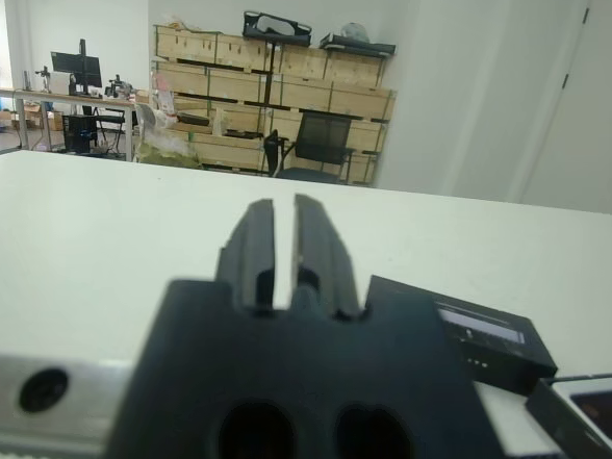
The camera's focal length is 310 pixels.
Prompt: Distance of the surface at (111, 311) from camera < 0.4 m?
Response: Yes

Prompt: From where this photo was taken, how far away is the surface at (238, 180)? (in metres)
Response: About 0.58 m

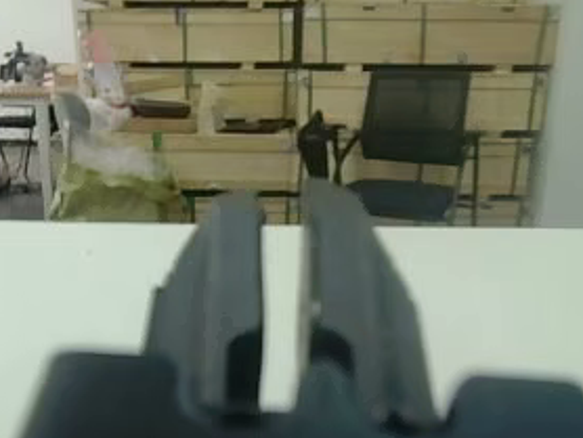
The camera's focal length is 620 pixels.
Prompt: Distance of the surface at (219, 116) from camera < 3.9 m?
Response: Yes

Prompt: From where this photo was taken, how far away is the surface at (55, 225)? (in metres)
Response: About 0.62 m

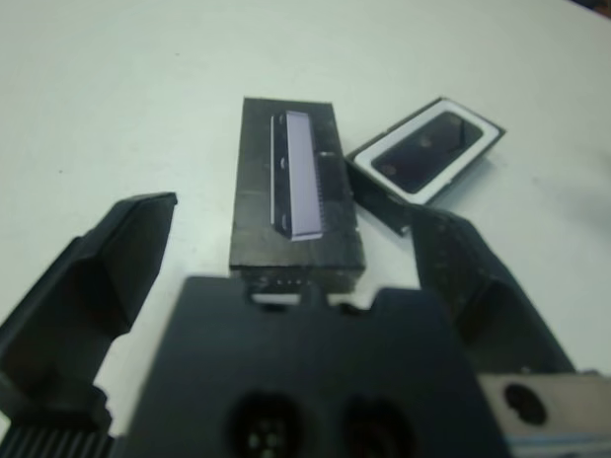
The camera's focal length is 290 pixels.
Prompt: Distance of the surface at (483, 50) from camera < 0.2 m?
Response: No

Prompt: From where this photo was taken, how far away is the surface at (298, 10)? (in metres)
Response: About 0.32 m

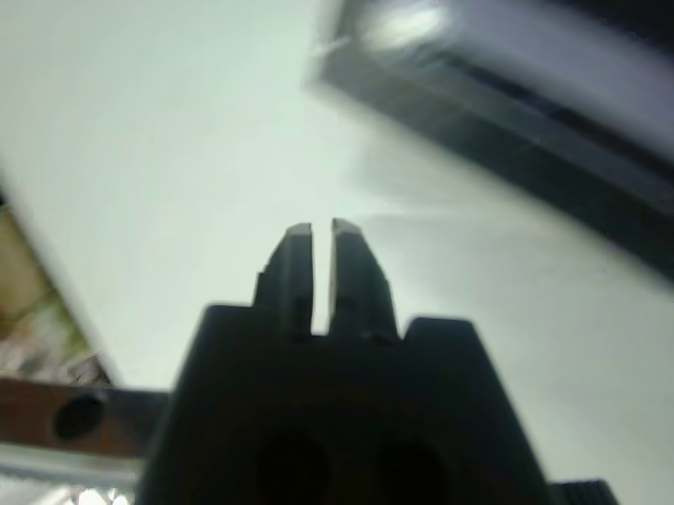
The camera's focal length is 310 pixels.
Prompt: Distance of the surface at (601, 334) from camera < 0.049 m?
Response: No

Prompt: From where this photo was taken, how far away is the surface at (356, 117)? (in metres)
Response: About 0.12 m

